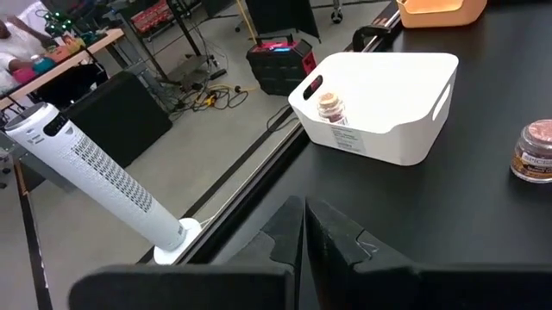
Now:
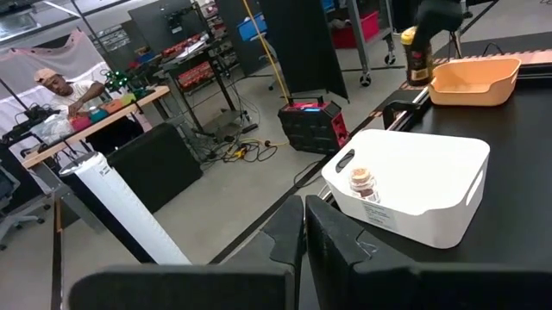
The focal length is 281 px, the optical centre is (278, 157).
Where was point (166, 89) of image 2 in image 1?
[120, 32]
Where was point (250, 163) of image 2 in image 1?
[221, 110]
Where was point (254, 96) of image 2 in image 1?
[221, 40]
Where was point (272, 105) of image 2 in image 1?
[240, 49]
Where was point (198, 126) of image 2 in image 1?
[162, 74]
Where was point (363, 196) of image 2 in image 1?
[332, 122]
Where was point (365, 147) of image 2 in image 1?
[333, 72]
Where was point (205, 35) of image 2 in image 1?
out of view
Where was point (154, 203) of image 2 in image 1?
[125, 157]
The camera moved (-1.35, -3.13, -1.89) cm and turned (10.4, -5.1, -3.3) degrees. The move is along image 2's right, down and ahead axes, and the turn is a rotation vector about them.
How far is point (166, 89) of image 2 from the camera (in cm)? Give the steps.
In image 1: (120, 32)
Lens distortion: small
With the camera's turn undone = (120, 32) rotated by (-10.4, 5.1, 3.3) degrees = (165, 86)
Shift in y = 86 - 89 = -3 px, too small to triangulate
Depth by eye ≈ 250.5 cm
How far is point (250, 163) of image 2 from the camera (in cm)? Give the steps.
In image 1: (221, 110)
Lens distortion: small
With the camera's turn undone = (221, 110) rotated by (-10.4, 5.1, 3.3) degrees = (249, 159)
Shift in y = 159 - 163 = -4 px, too small to triangulate
Depth by eye ≈ 255.3 cm
